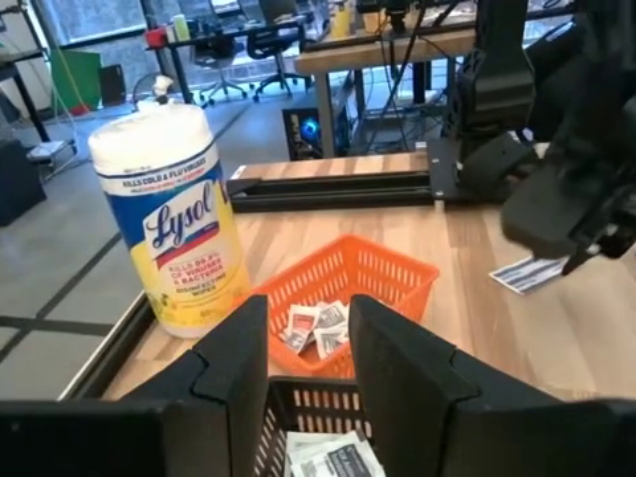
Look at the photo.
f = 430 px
From what you can see on screen, is the black basket at 312,404 up or down from the orange basket at 353,266? Down
Okay, so there's the orange basket at 353,266. Is the black basket at 312,404 farther from the camera than that, or closer? Closer
Judging by the picture, is the black basket at 312,404 right of the gripper or left of it? Right
Which way along the left-right axis of the frame is the orange basket at 353,266 from the hand? Right
